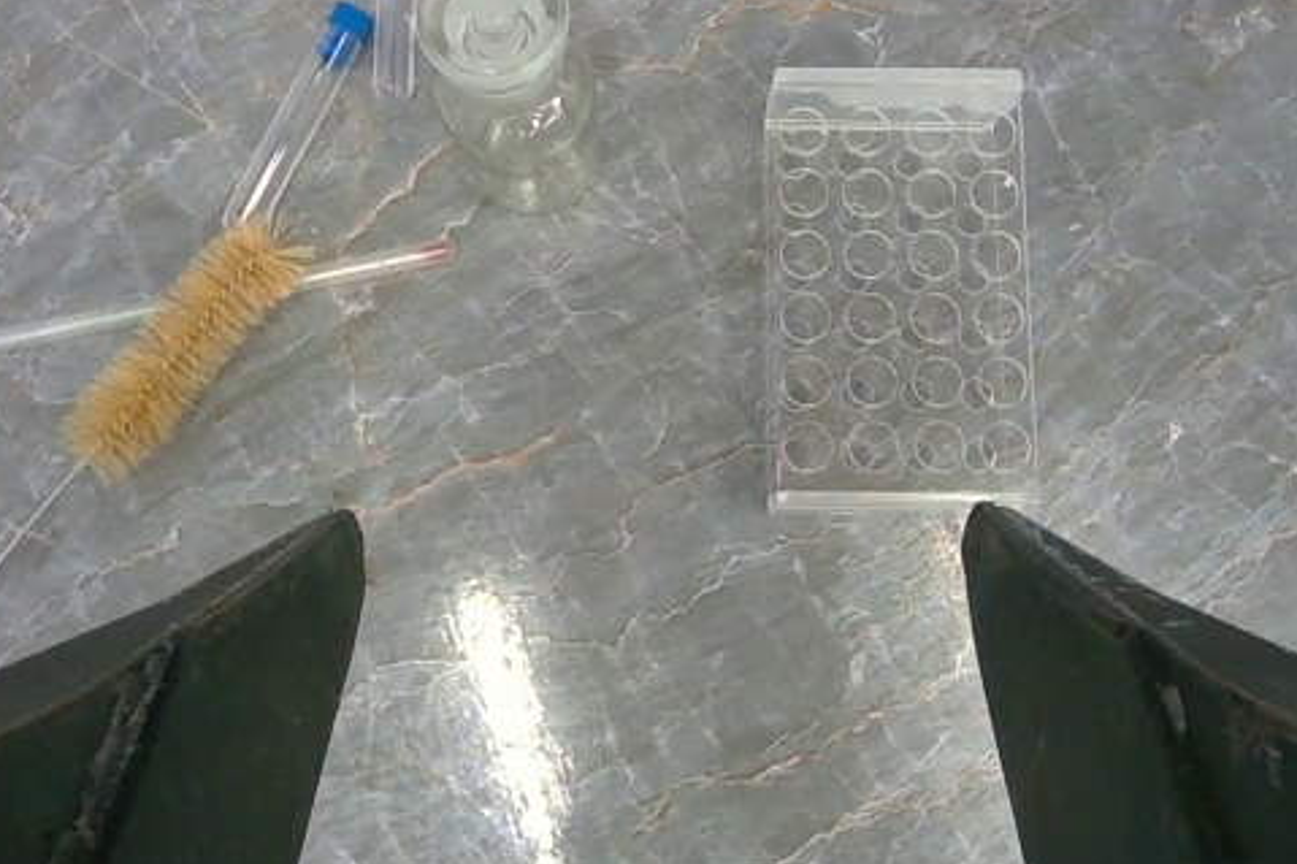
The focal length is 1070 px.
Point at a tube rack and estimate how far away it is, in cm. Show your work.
Pixel: (897, 280)
Endpoints: (900, 69), (900, 505)
Apparent size = 505 - 69 = 436 px
Actual size ≈ 12.9 cm
Depth = focal length · actual size / apparent size = 1070 · 12.9 / 436 = 31.7 cm
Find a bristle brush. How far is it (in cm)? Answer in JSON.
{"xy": [185, 342], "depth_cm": 31.8}
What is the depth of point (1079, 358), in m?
0.341
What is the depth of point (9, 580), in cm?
32.8
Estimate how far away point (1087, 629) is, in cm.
10.6
